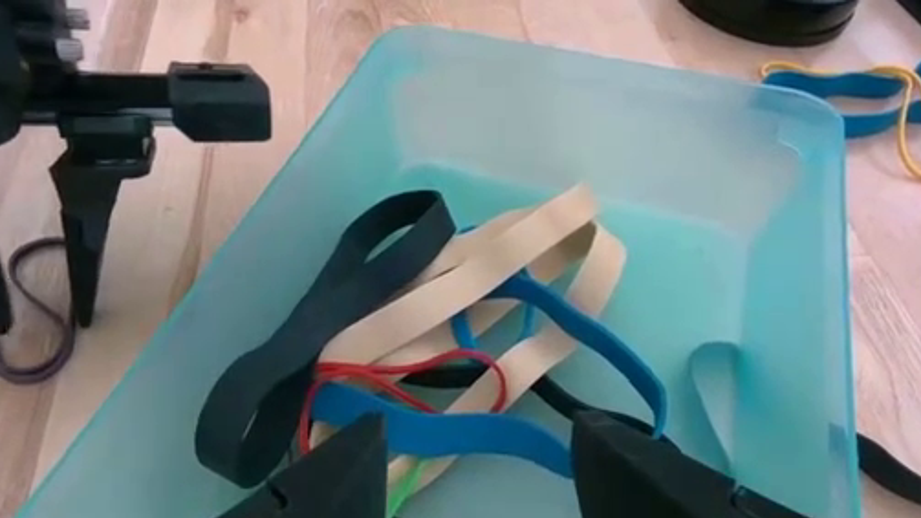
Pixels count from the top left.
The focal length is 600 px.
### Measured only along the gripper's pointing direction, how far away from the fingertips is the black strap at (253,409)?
approximately 66 mm

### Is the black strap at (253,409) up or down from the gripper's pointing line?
down

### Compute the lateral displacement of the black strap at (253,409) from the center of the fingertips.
left 62 mm

